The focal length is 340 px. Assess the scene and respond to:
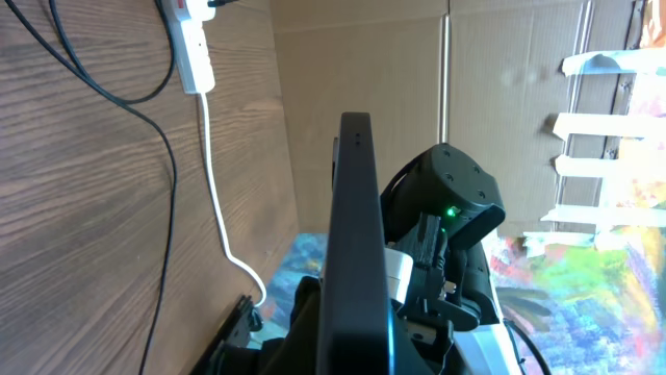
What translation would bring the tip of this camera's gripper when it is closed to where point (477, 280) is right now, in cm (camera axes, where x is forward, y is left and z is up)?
(18.8, -12.2, -4.4)

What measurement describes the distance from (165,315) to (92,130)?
270 mm

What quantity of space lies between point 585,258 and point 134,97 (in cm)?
117.3

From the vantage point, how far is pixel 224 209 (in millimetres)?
640

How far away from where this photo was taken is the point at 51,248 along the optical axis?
1.067 ft

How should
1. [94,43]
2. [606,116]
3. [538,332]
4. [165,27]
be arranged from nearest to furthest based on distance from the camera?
[94,43] < [165,27] < [606,116] < [538,332]

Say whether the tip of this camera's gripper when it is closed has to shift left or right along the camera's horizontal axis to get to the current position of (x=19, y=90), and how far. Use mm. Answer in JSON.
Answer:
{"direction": "left", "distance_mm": 281}

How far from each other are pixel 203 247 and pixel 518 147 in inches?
31.69

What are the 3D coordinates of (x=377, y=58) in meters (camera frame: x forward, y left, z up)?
(0.871, -0.112, 0.333)

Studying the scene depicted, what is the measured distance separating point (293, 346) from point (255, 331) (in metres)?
0.714

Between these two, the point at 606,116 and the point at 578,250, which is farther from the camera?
the point at 578,250

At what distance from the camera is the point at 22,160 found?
302mm

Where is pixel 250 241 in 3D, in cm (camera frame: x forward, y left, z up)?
(74.2, 18.3, -11.6)

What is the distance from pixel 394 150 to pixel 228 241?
519 millimetres

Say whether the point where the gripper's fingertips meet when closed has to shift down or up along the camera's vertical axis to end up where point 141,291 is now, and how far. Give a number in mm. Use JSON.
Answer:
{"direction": "down", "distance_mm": 100}

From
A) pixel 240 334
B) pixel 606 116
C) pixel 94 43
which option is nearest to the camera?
pixel 94 43

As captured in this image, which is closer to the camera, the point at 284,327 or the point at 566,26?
the point at 566,26

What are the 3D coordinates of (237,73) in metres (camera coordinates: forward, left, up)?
(0.698, 0.198, 0.237)

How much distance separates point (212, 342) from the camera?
0.590 metres

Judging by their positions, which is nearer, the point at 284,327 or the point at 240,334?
the point at 240,334

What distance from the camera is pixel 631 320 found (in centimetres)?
102.4

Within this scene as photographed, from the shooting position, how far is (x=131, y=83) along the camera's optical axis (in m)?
0.425

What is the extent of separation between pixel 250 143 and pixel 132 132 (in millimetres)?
331

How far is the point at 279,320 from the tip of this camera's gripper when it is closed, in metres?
1.262

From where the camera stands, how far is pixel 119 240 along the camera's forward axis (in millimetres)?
402

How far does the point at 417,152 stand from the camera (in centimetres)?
94.2

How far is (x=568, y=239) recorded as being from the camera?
960 mm
